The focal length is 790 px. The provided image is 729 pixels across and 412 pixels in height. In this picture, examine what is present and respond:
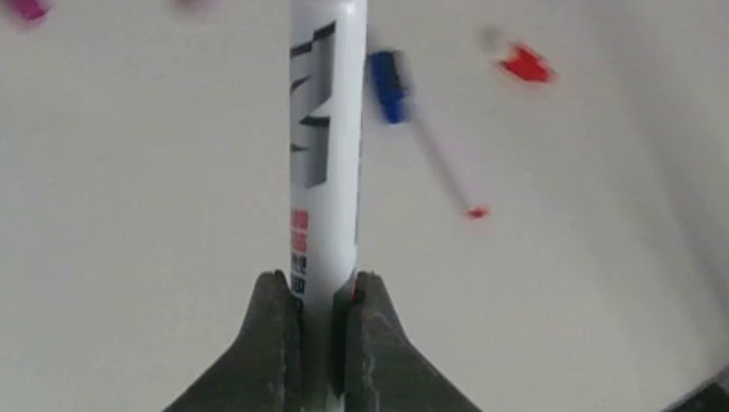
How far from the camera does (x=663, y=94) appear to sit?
0.542 m

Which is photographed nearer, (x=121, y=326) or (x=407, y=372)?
(x=407, y=372)

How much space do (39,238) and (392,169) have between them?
0.163 meters

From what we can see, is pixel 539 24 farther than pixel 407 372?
Yes

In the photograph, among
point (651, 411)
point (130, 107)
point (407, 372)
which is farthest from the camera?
point (651, 411)

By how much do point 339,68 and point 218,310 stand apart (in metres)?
0.203

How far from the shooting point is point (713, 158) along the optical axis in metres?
0.567

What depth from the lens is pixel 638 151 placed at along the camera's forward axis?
19.80 inches

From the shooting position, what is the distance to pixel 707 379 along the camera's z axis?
19.39 inches

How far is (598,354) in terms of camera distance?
428mm

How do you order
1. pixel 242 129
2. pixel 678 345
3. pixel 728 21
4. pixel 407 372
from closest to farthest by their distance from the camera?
pixel 407 372 < pixel 242 129 < pixel 678 345 < pixel 728 21

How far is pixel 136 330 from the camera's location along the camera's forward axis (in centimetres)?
26.6

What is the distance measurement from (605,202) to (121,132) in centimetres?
29.5

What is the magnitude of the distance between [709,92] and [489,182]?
0.276m

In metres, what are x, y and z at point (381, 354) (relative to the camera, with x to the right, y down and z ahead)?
(0.002, 0.019, 0.100)

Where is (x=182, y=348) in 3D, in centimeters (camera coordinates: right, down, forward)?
(-6.4, 5.0, 27.5)

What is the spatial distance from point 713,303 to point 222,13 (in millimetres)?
375

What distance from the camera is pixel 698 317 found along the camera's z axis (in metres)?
0.503

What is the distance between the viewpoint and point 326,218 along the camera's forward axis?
112mm

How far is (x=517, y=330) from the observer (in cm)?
39.1

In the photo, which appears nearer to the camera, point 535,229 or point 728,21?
point 535,229

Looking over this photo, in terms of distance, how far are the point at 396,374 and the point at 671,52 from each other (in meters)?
0.532

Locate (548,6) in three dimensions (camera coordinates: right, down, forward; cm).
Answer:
(11.1, -12.0, 47.6)
